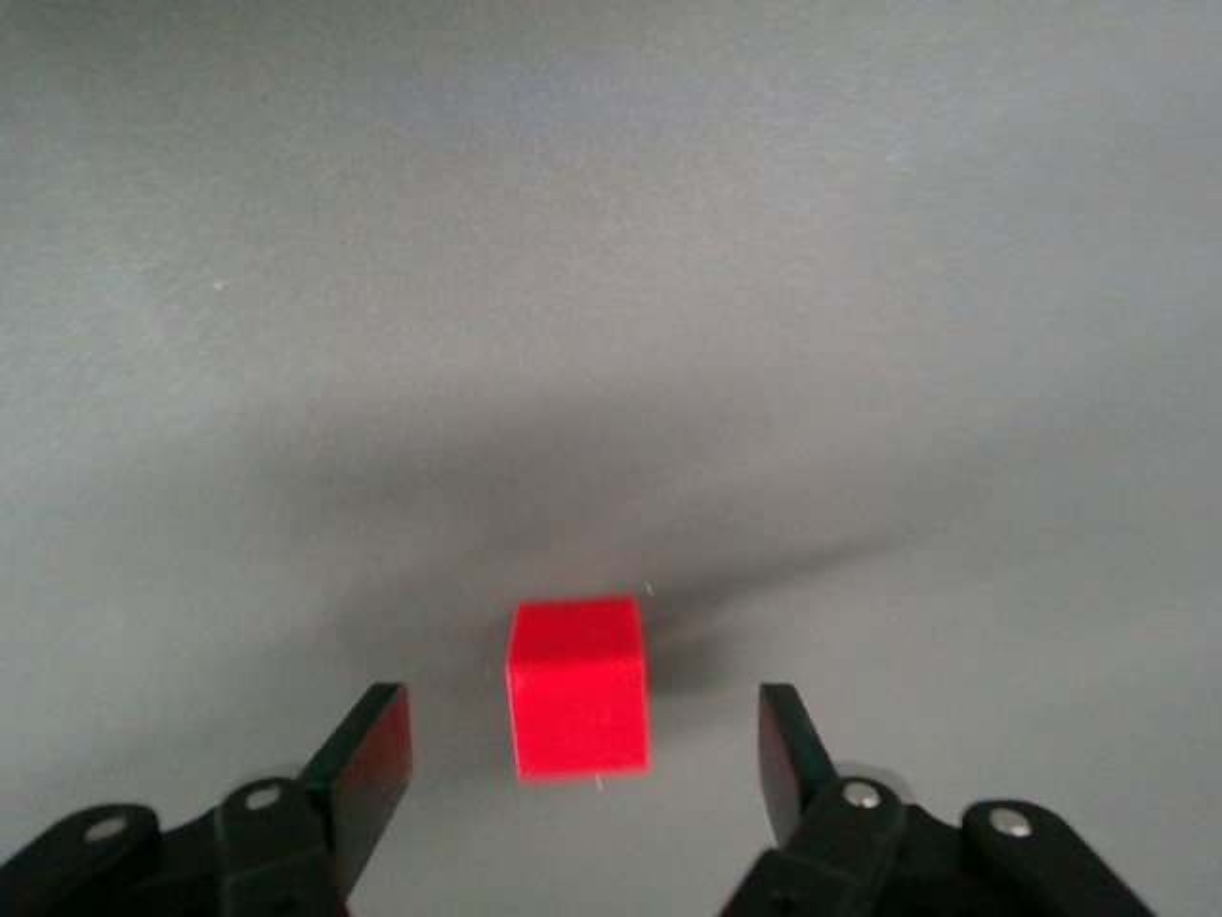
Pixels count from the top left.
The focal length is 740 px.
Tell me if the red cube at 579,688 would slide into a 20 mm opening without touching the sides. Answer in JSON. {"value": false}
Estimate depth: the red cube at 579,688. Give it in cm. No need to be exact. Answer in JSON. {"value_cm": 18}
